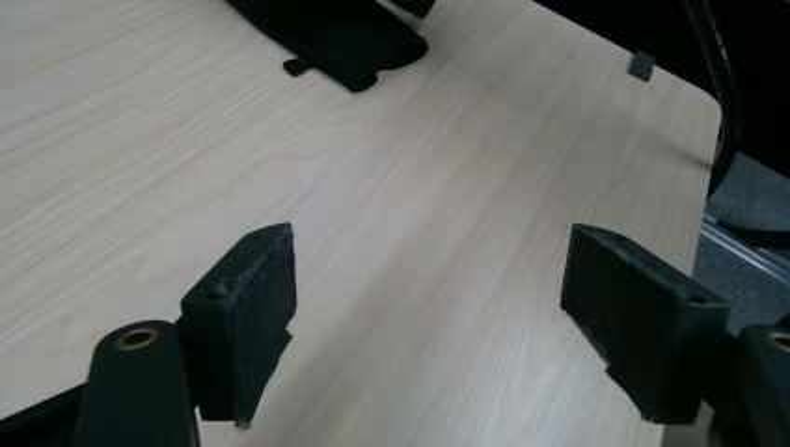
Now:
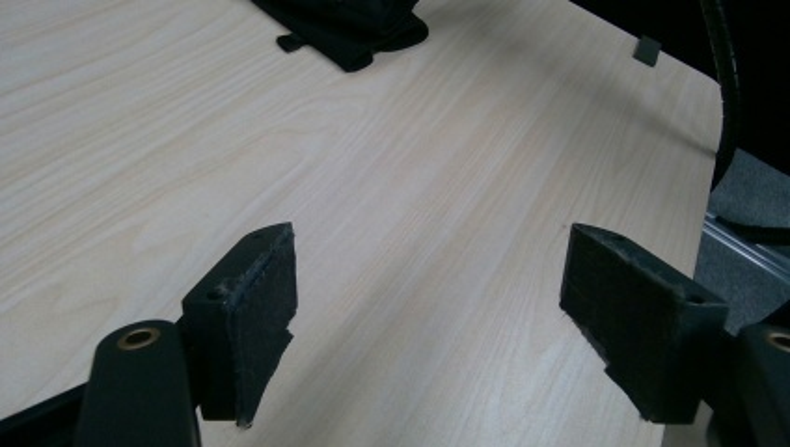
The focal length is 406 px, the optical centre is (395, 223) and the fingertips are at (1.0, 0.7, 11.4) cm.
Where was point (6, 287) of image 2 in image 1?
[14, 321]
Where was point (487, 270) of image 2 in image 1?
[483, 293]
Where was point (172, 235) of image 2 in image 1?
[175, 265]
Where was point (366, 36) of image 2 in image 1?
[367, 57]
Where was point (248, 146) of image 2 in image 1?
[249, 173]
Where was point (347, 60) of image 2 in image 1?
[354, 80]
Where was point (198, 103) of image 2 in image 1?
[200, 131]
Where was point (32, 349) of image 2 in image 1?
[40, 381]
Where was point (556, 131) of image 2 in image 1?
[552, 149]
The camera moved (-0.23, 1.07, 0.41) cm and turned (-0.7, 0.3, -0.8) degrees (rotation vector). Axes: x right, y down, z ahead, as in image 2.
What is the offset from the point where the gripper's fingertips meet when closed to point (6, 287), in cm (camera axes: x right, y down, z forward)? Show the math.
Same point in image 1: (14, 321)
Lens distortion: small
Without the rotation = (14, 321) rotated by (0.7, -0.3, 0.8) degrees = (10, 311)
Shift in y = 311 - 287 = 24 px
Pixels from centre = 311 - 223 = 88 px
Depth = (focal length * move down - pixels from centre * move ahead) / shift = (406 * 1.07 - 88 * 0.41) / 24 = (434.42 - 36.08) / 24 = 398.34 / 24 = 16.6 cm
Right of the camera ~ -16.1 cm
Down from the camera ~ 2.6 cm
From the fingertips = (right, down, depth) - fingertips = (-16.1, 2.6, 16.6) - (1.0, 0.7, 11.4) = (-17.1, 1.9, 5.2) cm
Between the fingers? no
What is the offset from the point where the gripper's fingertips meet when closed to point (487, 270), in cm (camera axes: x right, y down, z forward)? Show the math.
Same point in image 1: (483, 293)
Lens distortion: small
Without the rotation = (483, 293) rotated by (0.7, -0.3, 0.8) degrees = (480, 289)
Shift in y = 289 - 270 = 19 px
Pixels from centre = 289 - 223 = 66 px
Depth = (focal length * move down - pixels from centre * move ahead) / shift = (406 * 1.07 - 66 * 0.41) / 19 = (434.42 - 27.06) / 19 = 407.36 / 19 = 21.4 cm
Right of the camera = (x - centre x) * depth / focal length = (487 - 395) * 21.4 / 406 = 4.8 cm
Down from the camera = (y - centre y) * depth / focal length = (270 - 223) * 21.4 / 406 = 2.5 cm
From the fingertips = (right, down, depth) - fingertips = (4.8, 2.5, 21.4) - (1.0, 0.7, 11.4) = (3.8, 1.8, 10.0) cm
Between the fingers? no
